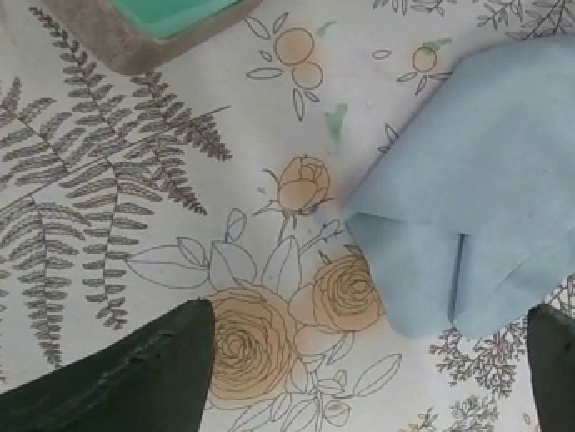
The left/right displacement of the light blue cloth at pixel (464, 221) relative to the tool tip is three centimetres right.
